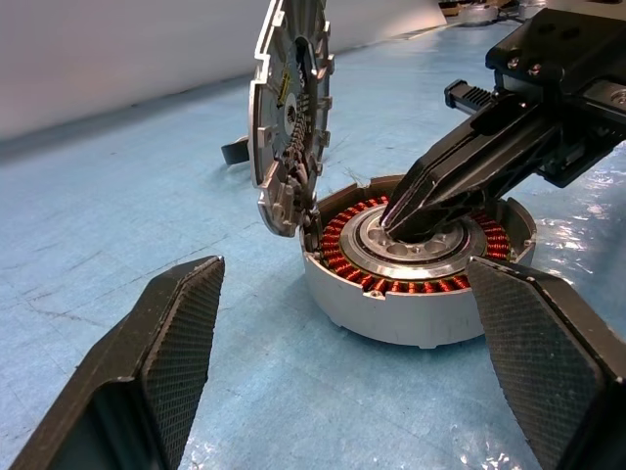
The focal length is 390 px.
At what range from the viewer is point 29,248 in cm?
24.2

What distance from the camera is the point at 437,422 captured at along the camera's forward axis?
11.9cm

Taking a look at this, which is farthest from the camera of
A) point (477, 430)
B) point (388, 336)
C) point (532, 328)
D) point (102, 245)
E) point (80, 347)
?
point (102, 245)

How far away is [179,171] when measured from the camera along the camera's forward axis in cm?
32.7

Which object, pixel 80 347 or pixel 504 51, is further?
pixel 80 347

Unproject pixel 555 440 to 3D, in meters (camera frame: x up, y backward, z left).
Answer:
(-0.036, -0.068, -0.043)

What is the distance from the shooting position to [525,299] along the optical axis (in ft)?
0.250

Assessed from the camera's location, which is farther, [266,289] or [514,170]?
[266,289]

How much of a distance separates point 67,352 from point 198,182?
0.167 meters

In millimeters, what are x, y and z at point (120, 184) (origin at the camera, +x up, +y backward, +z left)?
(44, -317, 158)

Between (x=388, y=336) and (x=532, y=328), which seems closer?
(x=532, y=328)

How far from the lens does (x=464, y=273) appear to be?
0.138 m

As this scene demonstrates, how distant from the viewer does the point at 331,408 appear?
5.02 inches

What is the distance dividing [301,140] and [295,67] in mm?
33

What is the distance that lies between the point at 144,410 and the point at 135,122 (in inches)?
19.62

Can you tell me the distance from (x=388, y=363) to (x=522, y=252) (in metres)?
0.065

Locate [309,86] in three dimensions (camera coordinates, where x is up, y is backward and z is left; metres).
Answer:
(0.060, -0.153, 0.001)

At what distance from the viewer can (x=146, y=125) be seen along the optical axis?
0.466 meters

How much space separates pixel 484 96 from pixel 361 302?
119mm

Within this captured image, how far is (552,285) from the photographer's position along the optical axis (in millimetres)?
74

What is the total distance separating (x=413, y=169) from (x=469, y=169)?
2.3cm

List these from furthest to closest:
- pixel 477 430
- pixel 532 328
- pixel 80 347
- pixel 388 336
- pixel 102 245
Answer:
pixel 102 245, pixel 80 347, pixel 388 336, pixel 477 430, pixel 532 328

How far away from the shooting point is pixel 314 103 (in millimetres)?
161
